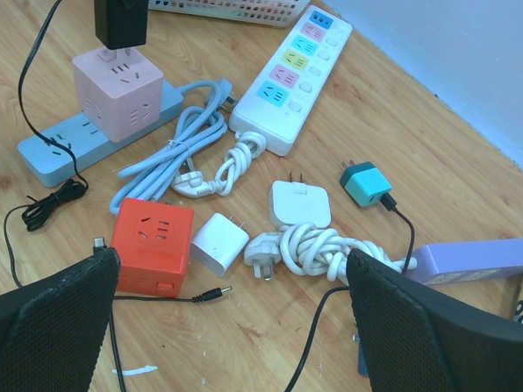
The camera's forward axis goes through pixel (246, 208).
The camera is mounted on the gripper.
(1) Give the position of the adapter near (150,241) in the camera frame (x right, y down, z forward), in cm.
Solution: (-7.4, 2.6, 29.0)
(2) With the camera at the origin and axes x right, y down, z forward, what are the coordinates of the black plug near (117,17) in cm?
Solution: (-9.9, -14.7, 28.7)
